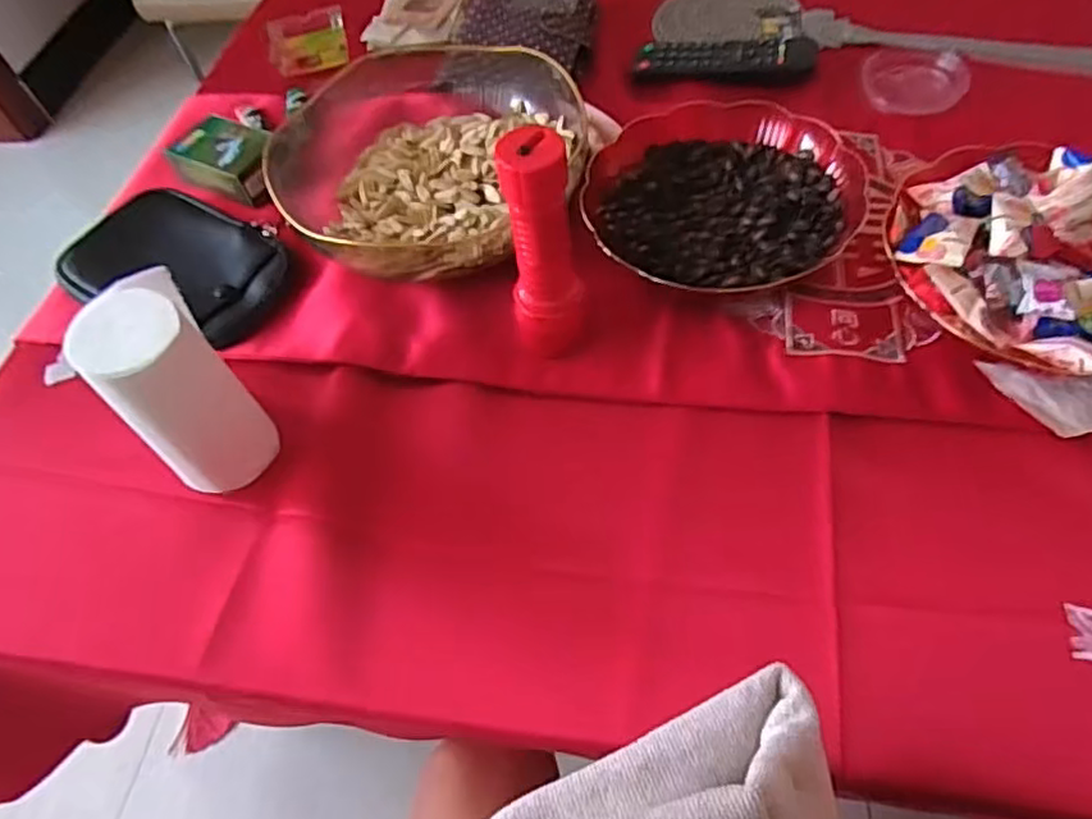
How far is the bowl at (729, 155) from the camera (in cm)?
53.8
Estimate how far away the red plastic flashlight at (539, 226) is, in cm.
45.4
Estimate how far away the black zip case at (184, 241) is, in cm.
55.4
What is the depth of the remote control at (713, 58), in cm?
63.7
